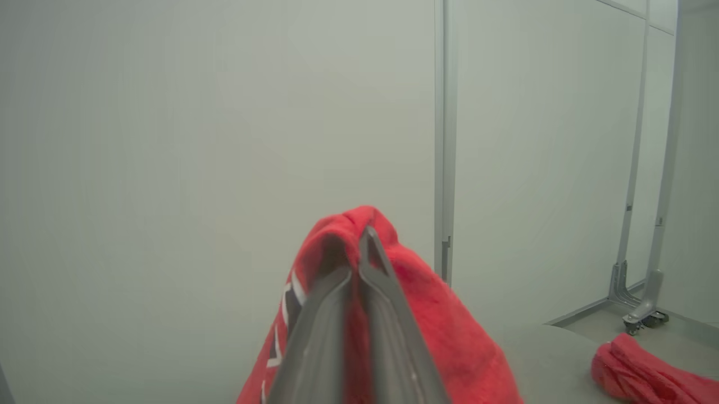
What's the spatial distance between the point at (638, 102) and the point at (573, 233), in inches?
Somewhere around 23.7 inches.

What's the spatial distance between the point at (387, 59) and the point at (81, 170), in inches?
Somewhere around 25.1 inches.

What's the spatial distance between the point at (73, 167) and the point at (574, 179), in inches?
Somewhere around 53.0 inches.

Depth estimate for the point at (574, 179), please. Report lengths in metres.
That's 0.953 metres.

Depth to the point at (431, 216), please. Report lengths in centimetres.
The camera is 75.4 centimetres from the point at (431, 216).

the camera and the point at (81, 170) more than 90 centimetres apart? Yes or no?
No

